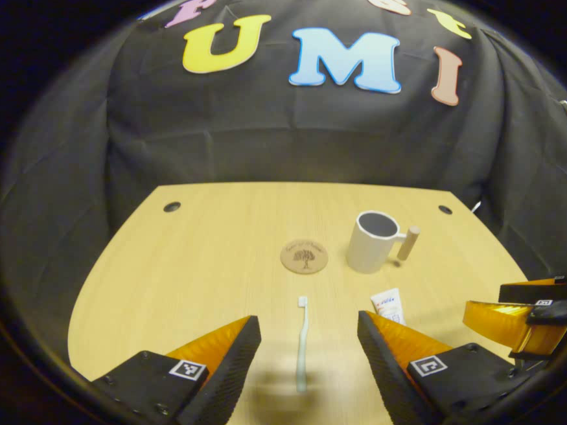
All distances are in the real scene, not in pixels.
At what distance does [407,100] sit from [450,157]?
0.975 ft

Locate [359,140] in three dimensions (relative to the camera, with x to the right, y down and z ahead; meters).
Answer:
(0.237, -0.267, 0.601)

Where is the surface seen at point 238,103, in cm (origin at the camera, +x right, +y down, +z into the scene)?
(-14.3, -36.5, 52.8)

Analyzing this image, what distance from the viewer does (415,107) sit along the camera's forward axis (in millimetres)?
486

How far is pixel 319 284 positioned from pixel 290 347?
147 mm

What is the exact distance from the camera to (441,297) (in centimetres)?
30.2

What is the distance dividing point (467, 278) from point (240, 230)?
0.583 m

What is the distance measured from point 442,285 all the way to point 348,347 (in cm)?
26.3

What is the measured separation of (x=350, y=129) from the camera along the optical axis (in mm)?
580

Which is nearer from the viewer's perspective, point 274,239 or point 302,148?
point 274,239

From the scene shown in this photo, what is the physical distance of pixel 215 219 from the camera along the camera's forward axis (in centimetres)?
53.2

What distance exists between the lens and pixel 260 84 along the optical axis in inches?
19.27

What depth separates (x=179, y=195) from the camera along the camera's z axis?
645 mm

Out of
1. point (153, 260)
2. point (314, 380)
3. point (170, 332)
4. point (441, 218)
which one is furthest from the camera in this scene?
point (441, 218)

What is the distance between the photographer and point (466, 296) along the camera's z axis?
0.286 metres

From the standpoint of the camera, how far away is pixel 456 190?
2.107ft

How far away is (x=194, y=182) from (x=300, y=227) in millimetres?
447

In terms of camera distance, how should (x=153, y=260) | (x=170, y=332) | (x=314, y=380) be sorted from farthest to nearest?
1. (x=153, y=260)
2. (x=170, y=332)
3. (x=314, y=380)

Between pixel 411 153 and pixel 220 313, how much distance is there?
0.754m

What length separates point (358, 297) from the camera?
1.093 feet

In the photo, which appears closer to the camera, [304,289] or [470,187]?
[304,289]

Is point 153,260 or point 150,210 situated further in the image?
point 150,210

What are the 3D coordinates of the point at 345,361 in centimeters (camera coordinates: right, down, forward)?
(8.9, 26.1, 23.0)
